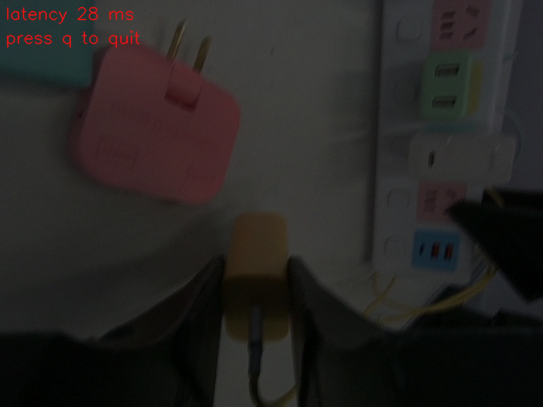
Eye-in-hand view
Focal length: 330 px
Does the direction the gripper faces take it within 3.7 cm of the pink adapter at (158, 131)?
No.

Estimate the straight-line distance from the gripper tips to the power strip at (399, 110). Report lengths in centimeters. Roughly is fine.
Estimated at 17 cm.

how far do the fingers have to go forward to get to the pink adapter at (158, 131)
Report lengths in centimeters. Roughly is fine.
3 cm more.

